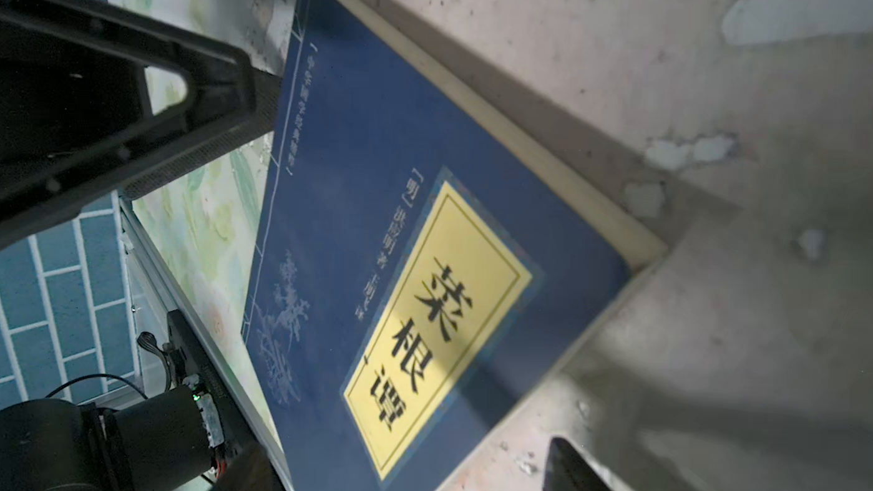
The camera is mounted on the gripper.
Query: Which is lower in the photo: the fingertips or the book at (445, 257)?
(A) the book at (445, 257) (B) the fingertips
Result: (B)
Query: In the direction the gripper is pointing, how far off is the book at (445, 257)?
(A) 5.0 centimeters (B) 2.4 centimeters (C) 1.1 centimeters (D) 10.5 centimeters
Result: (B)
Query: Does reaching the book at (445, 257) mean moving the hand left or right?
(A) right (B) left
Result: (A)
